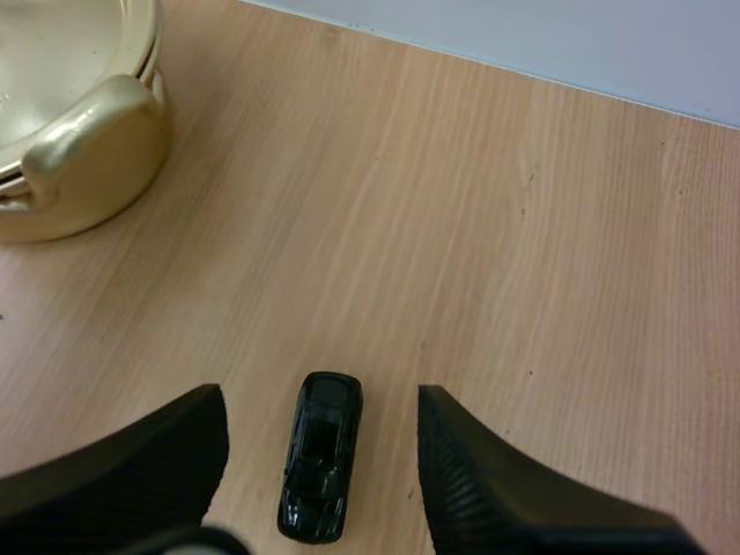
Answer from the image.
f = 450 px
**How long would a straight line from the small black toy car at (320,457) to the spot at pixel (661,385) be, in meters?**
0.16 m

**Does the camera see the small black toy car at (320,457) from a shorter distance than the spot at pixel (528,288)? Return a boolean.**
true

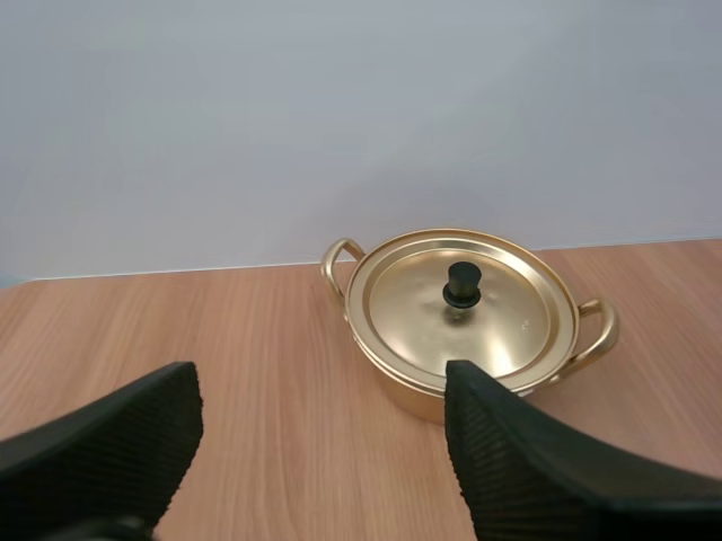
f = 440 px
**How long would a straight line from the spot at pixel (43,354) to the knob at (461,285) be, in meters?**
0.37 m

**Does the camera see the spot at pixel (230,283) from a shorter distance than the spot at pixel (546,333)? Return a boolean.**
false

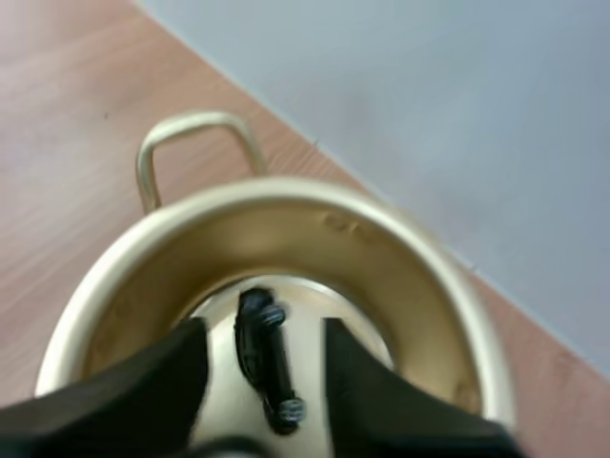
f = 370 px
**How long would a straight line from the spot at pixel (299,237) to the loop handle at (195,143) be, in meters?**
0.13 m

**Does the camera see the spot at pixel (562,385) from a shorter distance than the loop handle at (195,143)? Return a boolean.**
true

